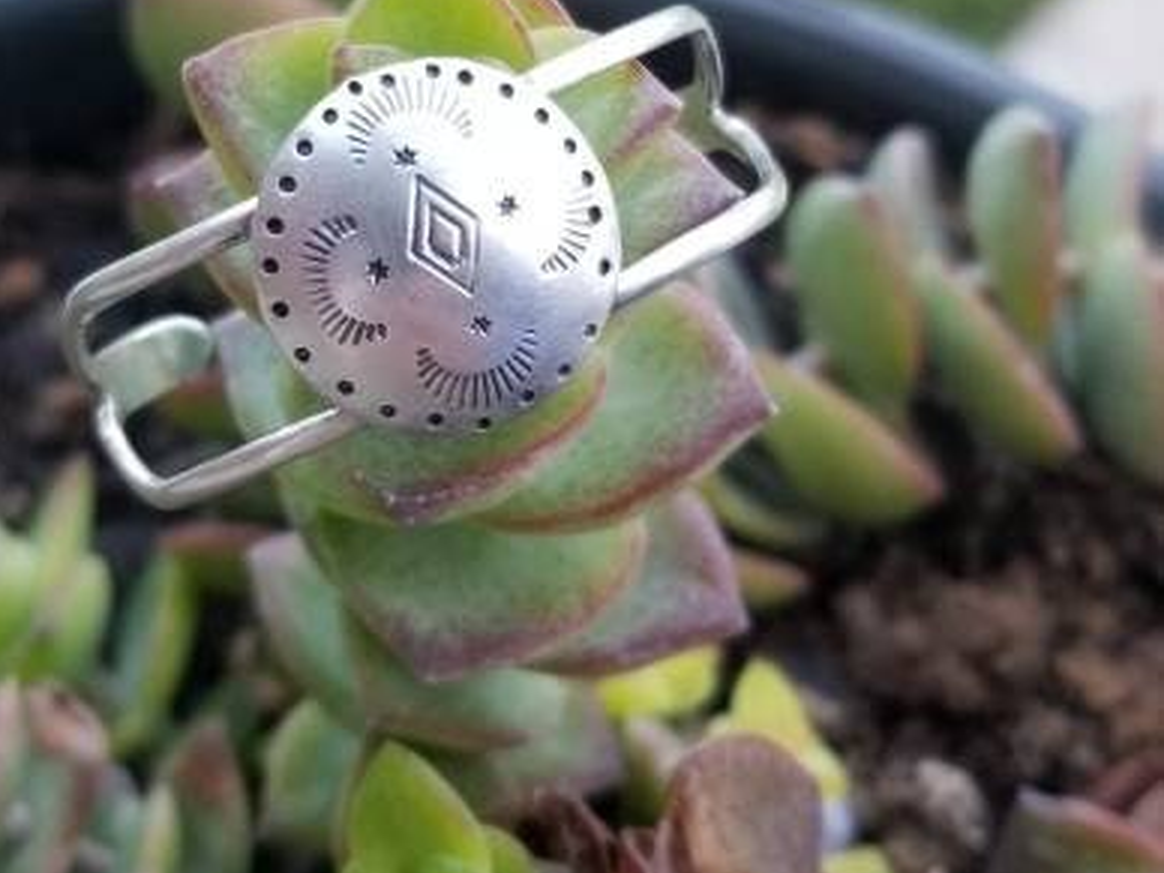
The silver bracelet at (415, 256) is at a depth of 0.301 metres.
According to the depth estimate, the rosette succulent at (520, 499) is 0.329 metres from the camera.
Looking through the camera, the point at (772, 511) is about 0.423 metres away.
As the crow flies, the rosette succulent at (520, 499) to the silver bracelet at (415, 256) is 0.035 metres.
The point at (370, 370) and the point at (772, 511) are 0.124 metres apart.
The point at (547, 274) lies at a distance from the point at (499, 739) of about 0.057 metres.
